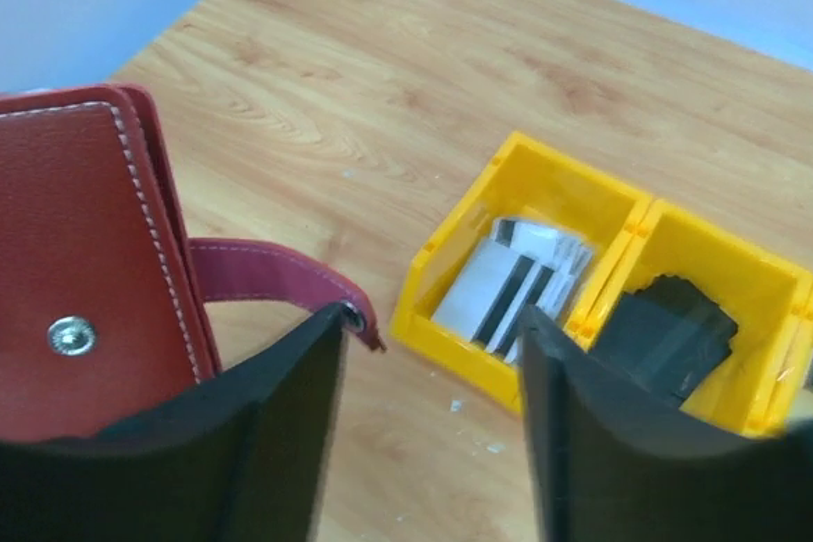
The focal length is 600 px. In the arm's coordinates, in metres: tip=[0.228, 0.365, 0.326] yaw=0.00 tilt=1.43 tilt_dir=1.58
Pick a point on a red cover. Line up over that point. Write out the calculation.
Red cover: pixel (25, 203)
Spot straight below the gripper: (467, 509)
Offset right in the picture: about -0.075 m
Offset up in the picture: about 0.003 m
Picture right, in the arm's axes = (cos(yaw), sin(yaw)) = (cos(0.00), sin(0.00)) = (1.000, 0.000)
Picture up, in the arm's axes = (-sin(yaw), cos(yaw)) = (0.000, 1.000)
Move = offset right * picture right + offset up * picture up = -0.075 * (1.000, 0.000) + 0.003 * (0.000, 1.000) = (-0.075, 0.003) m
Goal = tip + move = (0.228, 0.365) + (-0.075, 0.003) = (0.153, 0.368) m
Length of the move = sqrt((-0.075)^2 + 0.003^2) = 0.075 m
Lined up before the move (within 0.02 m)? 0.075 >= 0.02, so no
